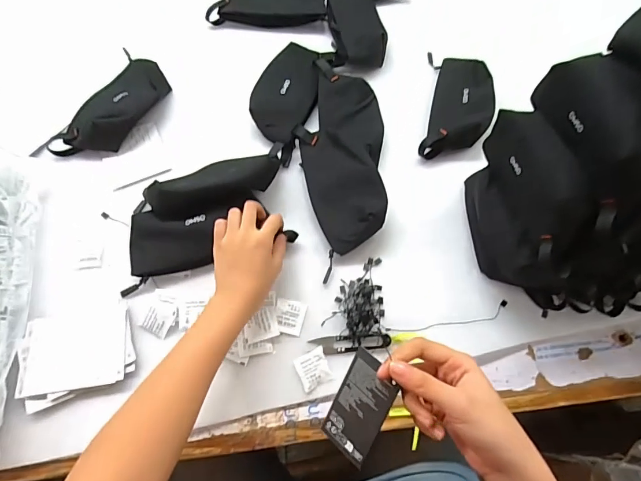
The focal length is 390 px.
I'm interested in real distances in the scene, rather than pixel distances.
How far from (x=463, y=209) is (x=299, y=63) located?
36.0 cm

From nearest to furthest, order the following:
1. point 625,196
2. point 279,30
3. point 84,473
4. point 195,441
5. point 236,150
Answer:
point 84,473 → point 625,196 → point 195,441 → point 236,150 → point 279,30

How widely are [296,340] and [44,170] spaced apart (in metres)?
0.45

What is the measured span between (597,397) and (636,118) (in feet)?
1.11

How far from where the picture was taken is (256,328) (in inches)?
19.42

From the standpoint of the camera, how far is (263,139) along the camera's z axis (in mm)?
637

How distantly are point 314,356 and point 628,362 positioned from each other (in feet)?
1.33

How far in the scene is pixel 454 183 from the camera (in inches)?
23.23

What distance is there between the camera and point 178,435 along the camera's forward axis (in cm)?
34.7

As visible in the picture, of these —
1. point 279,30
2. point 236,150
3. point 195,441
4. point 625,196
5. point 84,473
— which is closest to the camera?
point 84,473

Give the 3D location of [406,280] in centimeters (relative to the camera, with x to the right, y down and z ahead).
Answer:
(11.9, 5.5, 53.2)

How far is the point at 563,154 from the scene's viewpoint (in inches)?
15.72

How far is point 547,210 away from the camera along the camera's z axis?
41.3cm

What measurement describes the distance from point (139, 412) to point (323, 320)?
0.24m

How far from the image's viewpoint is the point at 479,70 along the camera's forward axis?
64.4cm

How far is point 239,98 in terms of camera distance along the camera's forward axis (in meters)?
0.68

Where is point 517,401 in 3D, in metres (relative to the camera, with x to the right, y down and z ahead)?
(0.245, 0.200, 0.477)

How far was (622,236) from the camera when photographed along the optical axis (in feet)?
1.26

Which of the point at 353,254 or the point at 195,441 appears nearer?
the point at 195,441

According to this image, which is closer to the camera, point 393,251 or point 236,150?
point 393,251

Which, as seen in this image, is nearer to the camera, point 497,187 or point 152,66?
point 497,187

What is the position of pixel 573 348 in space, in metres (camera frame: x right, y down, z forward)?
(0.332, 0.141, 0.500)

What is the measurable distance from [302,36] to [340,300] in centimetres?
51.1
